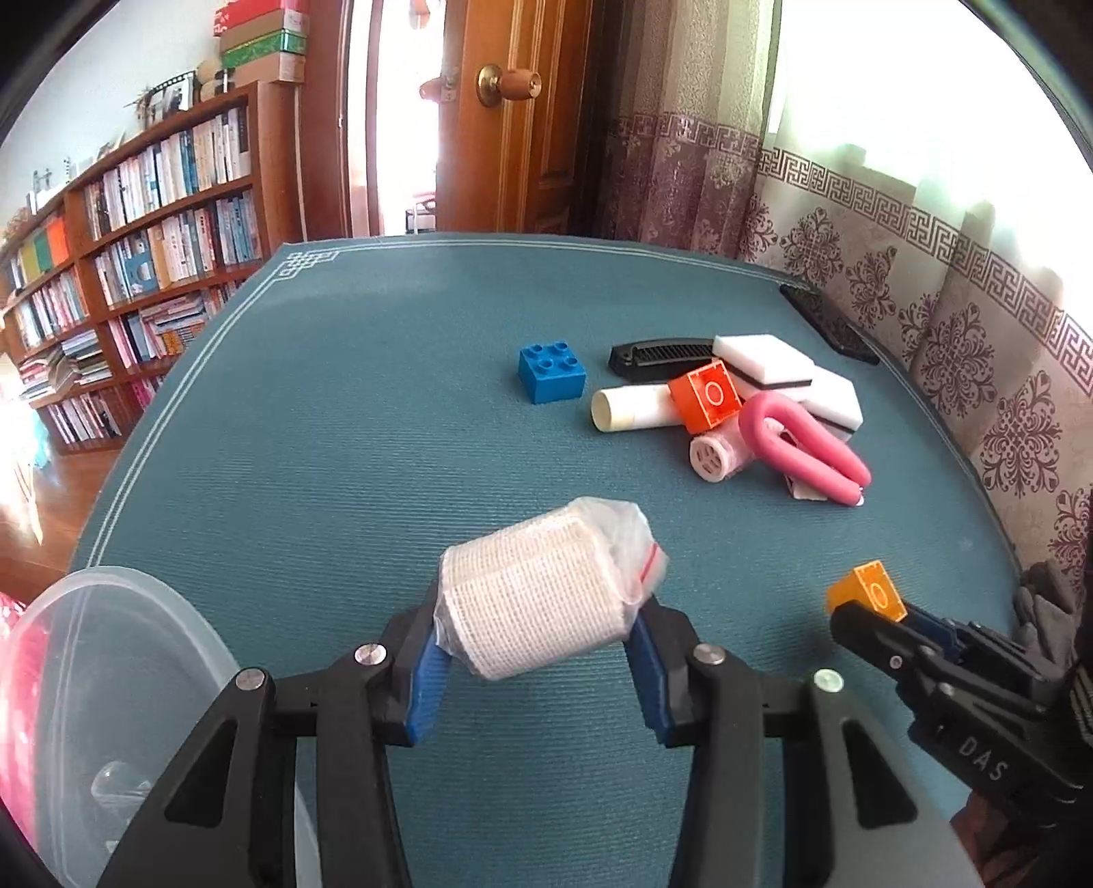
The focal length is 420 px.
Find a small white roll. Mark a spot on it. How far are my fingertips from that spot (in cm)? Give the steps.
Where the fingertips would meet: pixel (538, 576), depth ≈ 13.1 cm
Small white roll: pixel (624, 408), depth ≈ 21.8 cm
Forward = object depth - fingertip depth = 21.8 - 13.1 = 8.7 cm
Right of the fingertips ≈ 4.6 cm
Down from the fingertips ≈ -6.6 cm
Straight-line distance = sqrt(forward^2 + right^2 + down^2) = sqrt(8.7^2 + 4.6^2 + (-6.6)^2) = 11.8 cm
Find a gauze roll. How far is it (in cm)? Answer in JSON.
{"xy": [544, 590], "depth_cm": 9.0}
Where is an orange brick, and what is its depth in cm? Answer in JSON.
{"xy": [703, 396], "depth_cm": 21.2}
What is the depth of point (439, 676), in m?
0.083
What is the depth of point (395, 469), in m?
0.203
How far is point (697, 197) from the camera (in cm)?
54.4
